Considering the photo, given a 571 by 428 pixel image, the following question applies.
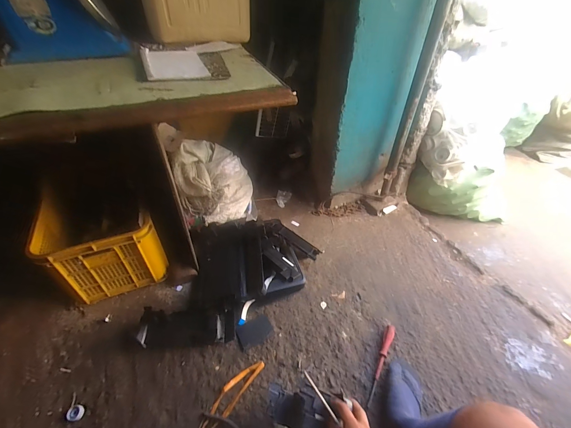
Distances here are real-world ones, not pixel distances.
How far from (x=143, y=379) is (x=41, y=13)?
1.06 m

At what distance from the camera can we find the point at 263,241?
1180 mm

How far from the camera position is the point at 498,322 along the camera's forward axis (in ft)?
3.41

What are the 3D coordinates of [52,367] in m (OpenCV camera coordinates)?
(-0.752, 0.496, 0.909)

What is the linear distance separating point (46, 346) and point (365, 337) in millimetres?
1092

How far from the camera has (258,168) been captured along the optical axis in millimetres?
1467

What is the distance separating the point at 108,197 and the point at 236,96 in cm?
74.3

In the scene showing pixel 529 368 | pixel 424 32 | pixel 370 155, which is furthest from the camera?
pixel 370 155

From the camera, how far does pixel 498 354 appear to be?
0.95 metres

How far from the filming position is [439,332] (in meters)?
1.01

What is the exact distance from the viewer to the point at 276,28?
3.770ft

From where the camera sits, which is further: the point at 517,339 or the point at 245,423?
the point at 517,339

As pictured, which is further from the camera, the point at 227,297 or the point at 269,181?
the point at 269,181

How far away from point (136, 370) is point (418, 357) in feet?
3.05

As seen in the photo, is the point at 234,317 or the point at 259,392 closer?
the point at 259,392

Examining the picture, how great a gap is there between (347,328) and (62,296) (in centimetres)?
104.3

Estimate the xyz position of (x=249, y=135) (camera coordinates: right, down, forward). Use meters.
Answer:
(-0.179, -0.390, 1.398)

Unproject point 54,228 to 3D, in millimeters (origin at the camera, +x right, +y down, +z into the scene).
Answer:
(-802, 51, 973)

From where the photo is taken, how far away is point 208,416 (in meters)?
0.82

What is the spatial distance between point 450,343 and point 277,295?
636mm

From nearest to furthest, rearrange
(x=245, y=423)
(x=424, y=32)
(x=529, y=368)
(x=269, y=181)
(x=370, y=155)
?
(x=245, y=423)
(x=529, y=368)
(x=424, y=32)
(x=370, y=155)
(x=269, y=181)

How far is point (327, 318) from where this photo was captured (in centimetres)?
104.1

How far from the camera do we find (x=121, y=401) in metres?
0.85
